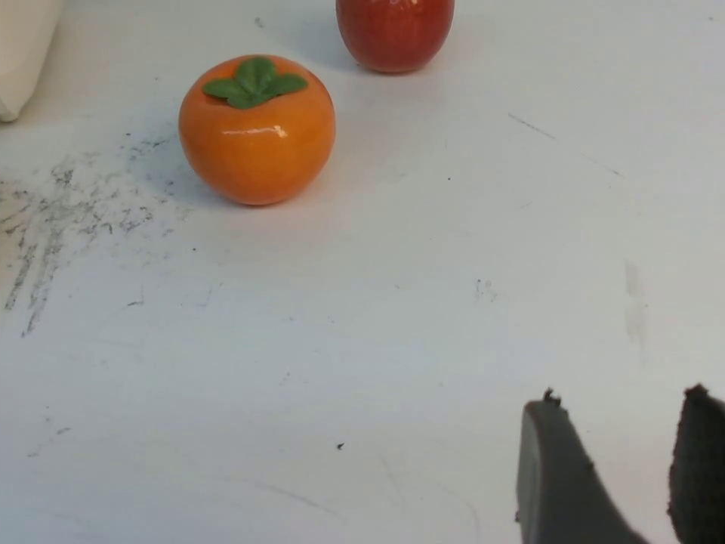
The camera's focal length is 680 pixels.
- is the spot at (x=374, y=301) behind the spot at (x=120, y=74) depth-wise
Reply YES or NO.
- NO
- is the spot at (x=203, y=24) behind the spot at (x=124, y=106) depth-wise
Reply YES or NO.
- YES
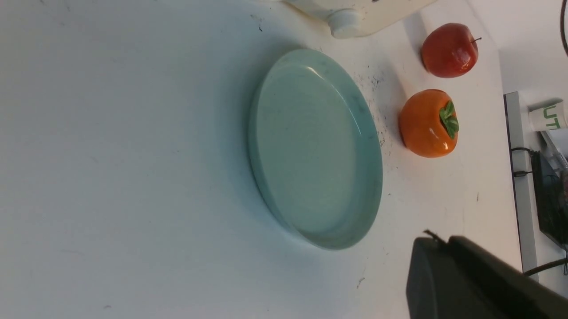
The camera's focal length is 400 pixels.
- is the spot at (x=310, y=289) behind the spot at (x=166, y=251) depth-wise
Reply YES or NO.
- YES
- is the spot at (x=495, y=304) behind the spot at (x=130, y=285) depth-wise
Reply YES or NO.
- NO
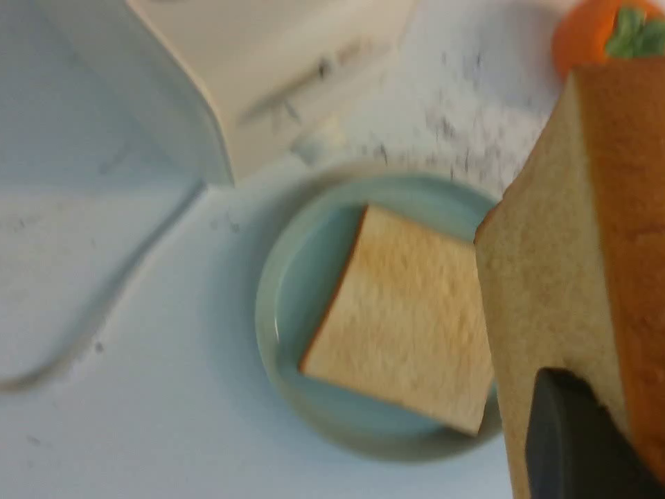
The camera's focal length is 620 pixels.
- is the spot at (x=356, y=451) behind the spot at (x=205, y=77) depth-wise
Reply YES or NO.
- YES
- is the spot at (x=303, y=25) behind the spot at (x=516, y=95) depth-wise
Reply YES or NO.
- NO
